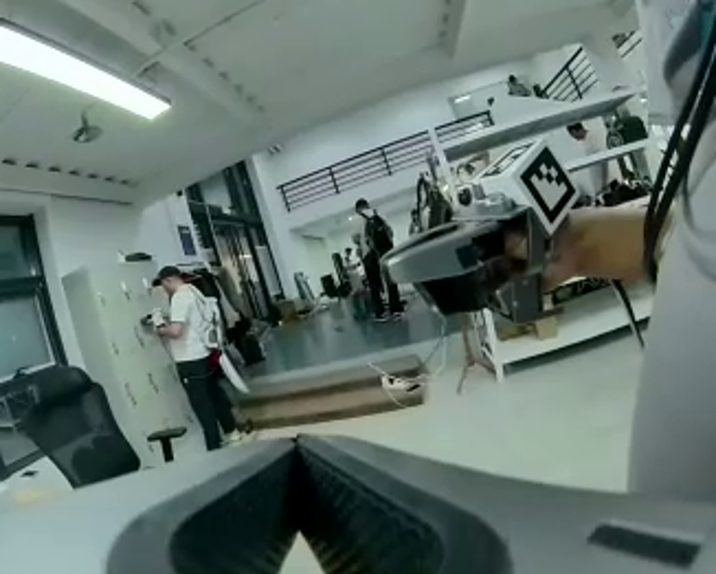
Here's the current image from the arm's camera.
From the camera, the spot at (310, 104) is more distant than the spot at (51, 434) by 200 centimeters.
The depth at the spot at (82, 326) is 234 centimeters.
A string stretched from the spot at (7, 407) to the spot at (552, 18) would measure 645 centimeters.
